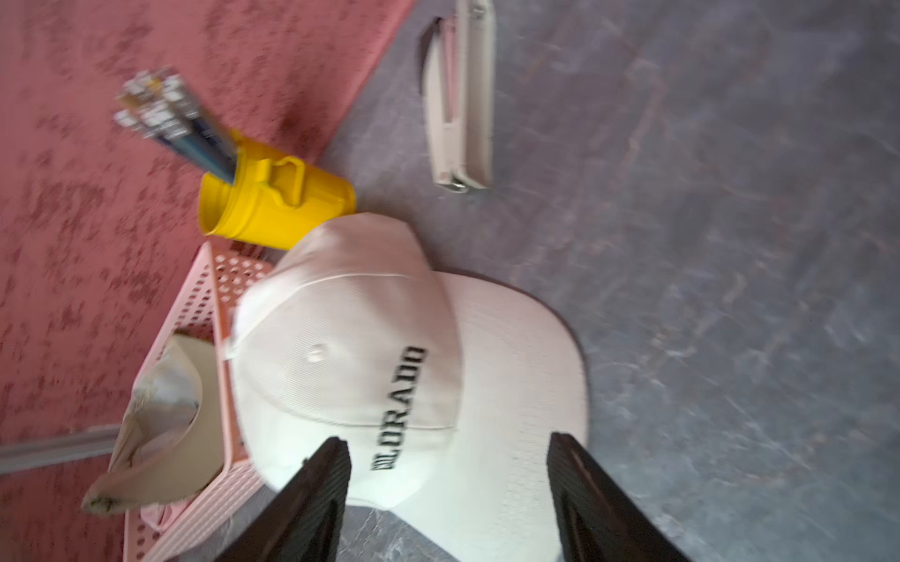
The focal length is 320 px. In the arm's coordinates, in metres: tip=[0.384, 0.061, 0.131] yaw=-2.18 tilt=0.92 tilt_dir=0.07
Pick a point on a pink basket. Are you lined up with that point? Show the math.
Pink basket: pixel (223, 272)
Going straight down, the gripper lands at: (568, 404)
Gap right in the picture: about -0.367 m
Gap up in the picture: about 0.106 m
Picture right, in the arm's axes = (cos(yaw), sin(yaw)) = (cos(-2.18), sin(-2.18)) = (-0.572, -0.820)
Picture up, in the arm's axes = (-sin(yaw), cos(yaw)) = (0.820, -0.572)
Move = gap right * picture right + gap up * picture up = -0.367 * (-0.572, -0.820) + 0.106 * (0.820, -0.572) = (0.297, 0.240) m
Target = tip + move = (0.384, 0.061) + (0.297, 0.240) = (0.681, 0.301) m
Length of the move = sqrt(0.297^2 + 0.240^2) = 0.382 m
Lined up (within 0.02 m)? 0.382 >= 0.02, so no
